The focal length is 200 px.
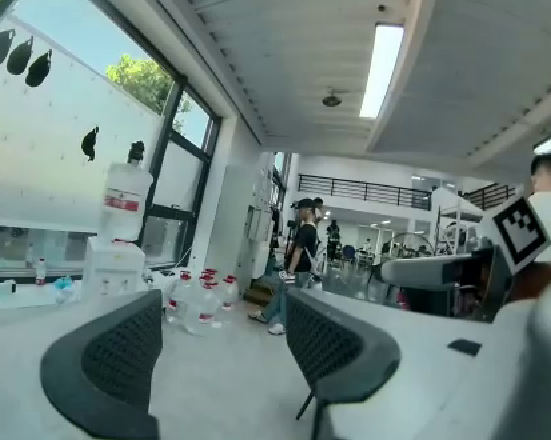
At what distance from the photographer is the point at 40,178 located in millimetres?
719

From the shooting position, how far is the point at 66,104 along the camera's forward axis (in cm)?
74.2

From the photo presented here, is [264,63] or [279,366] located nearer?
[279,366]

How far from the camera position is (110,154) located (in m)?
1.208

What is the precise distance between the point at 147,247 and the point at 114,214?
123.6 cm

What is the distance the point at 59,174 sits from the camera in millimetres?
842

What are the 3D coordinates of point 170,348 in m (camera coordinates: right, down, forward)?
(-0.785, 1.075, 1.354)

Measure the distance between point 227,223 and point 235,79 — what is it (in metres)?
1.841

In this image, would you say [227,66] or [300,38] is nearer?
[300,38]

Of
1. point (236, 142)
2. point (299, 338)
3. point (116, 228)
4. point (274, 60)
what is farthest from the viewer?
point (236, 142)

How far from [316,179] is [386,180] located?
2.428 m

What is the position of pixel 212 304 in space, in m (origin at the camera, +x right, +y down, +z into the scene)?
(-0.549, 0.800, 1.753)

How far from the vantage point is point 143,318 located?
69 mm

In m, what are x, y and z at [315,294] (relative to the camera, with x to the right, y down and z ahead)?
(0.019, 0.034, 0.092)

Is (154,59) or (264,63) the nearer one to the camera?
(154,59)

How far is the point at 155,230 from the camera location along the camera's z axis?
1.984 metres

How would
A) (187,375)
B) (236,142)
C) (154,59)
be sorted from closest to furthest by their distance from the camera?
1. (187,375)
2. (154,59)
3. (236,142)

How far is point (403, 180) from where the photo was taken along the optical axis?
22.093 ft

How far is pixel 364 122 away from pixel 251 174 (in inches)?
73.40

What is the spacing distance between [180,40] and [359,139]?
3.122 meters

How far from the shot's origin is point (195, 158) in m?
2.335

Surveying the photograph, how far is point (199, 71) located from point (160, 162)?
1.056m

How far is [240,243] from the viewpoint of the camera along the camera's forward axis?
2458 millimetres
